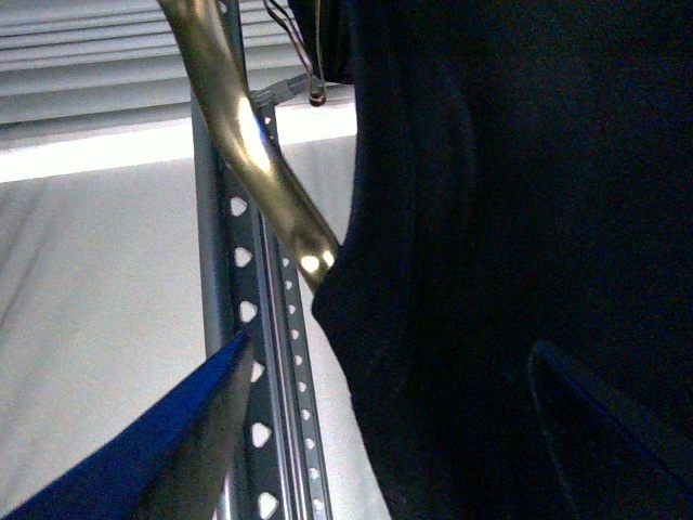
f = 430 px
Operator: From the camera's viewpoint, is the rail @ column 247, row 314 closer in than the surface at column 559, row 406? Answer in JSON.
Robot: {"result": false}
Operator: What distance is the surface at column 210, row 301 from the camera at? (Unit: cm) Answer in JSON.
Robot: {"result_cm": 39.1}
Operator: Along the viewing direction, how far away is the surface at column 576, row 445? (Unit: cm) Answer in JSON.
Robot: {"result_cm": 7.5}
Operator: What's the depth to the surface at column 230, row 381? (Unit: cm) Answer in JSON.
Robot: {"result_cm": 8.1}
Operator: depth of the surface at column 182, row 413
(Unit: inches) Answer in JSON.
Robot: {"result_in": 2.8}
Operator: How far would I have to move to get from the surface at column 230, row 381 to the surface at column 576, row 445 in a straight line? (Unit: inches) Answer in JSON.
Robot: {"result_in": 2.5}
